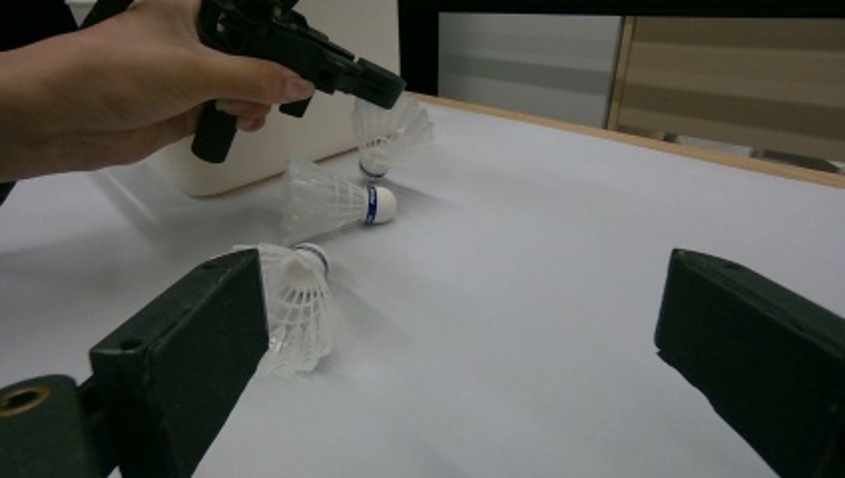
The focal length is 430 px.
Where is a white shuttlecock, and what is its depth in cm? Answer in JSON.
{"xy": [327, 204], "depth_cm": 28.4}
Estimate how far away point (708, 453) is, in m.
0.154
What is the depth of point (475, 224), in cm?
30.6
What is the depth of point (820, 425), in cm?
6.2
